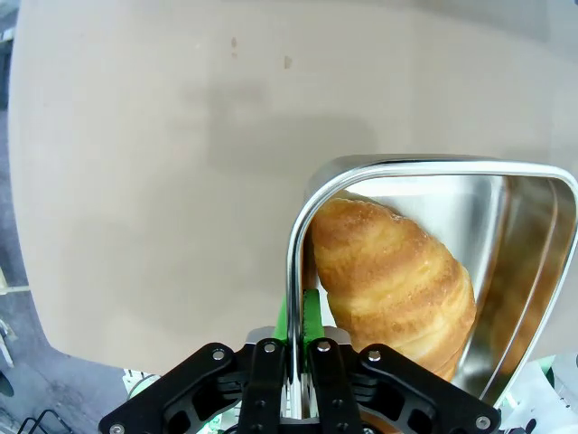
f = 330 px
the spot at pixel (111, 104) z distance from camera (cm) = 31.2
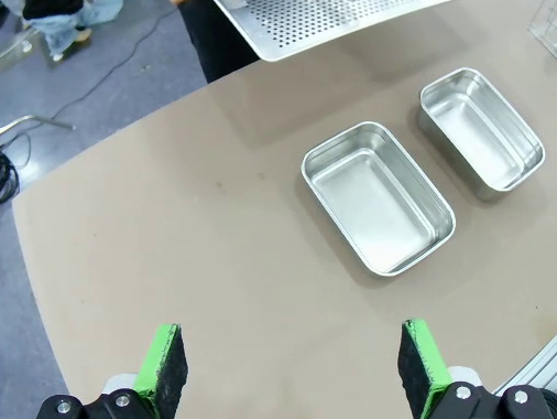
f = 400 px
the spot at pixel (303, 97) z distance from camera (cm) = 58.3
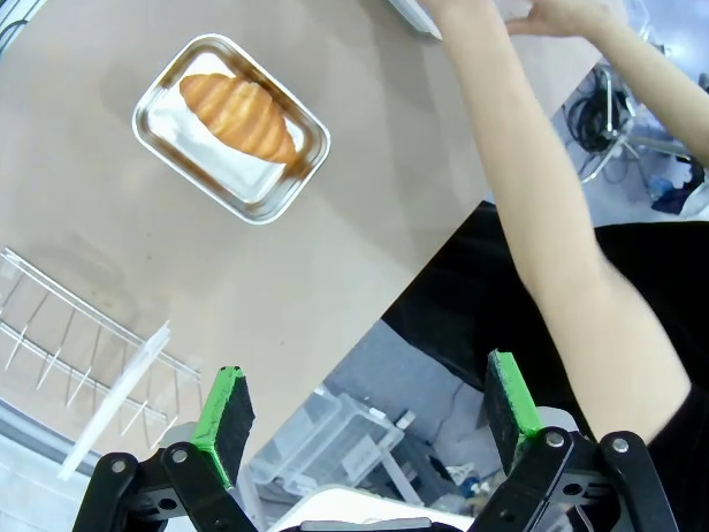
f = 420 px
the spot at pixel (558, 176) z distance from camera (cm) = 32.2
